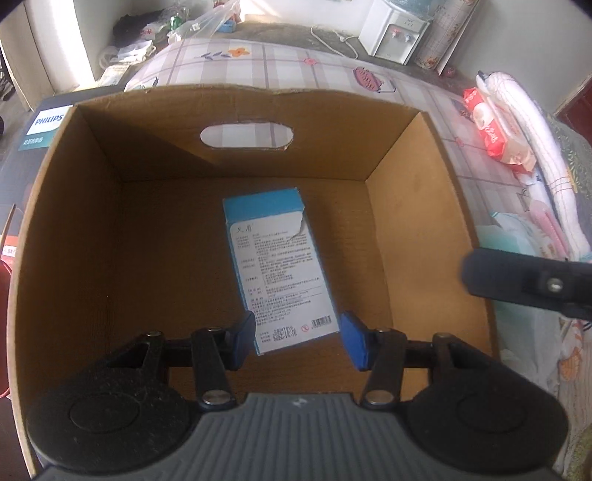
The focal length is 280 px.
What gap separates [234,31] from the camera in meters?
1.129

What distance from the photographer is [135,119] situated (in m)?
0.171

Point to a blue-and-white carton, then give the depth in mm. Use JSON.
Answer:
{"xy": [281, 273], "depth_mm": 213}

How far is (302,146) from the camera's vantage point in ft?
0.776

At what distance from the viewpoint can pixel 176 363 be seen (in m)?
0.085

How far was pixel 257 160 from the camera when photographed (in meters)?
0.248

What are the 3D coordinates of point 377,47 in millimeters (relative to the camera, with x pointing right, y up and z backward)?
(452, 1177, -1214)

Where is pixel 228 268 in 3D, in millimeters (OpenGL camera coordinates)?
(-60, -13, -235)

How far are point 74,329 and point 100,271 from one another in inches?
2.42

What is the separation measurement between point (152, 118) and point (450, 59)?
6.876 ft

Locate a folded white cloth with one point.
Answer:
(551, 146)

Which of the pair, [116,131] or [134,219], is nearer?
[116,131]

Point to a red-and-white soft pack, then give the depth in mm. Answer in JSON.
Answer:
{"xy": [492, 129], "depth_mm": 362}

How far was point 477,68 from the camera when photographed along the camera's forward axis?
1395 mm

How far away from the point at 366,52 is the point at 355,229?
1560 millimetres

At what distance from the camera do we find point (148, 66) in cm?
35.3

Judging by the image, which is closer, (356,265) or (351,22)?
(356,265)

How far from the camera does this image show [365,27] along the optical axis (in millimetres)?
1213

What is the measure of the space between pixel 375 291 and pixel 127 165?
0.268 metres
